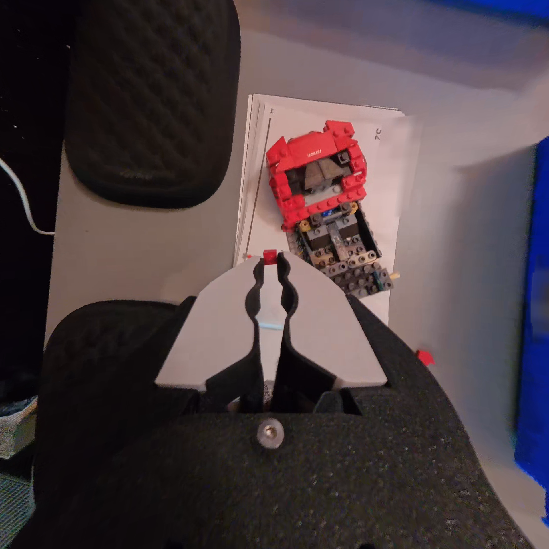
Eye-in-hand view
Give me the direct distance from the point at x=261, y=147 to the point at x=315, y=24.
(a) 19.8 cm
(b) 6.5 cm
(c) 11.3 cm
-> (c) 11.3 cm
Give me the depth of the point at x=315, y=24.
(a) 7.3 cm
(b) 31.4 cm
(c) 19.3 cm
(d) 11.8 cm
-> (c) 19.3 cm
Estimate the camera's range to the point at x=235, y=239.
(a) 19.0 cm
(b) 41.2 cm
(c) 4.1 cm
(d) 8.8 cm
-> (a) 19.0 cm
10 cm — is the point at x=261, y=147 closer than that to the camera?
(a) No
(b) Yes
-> (a) No
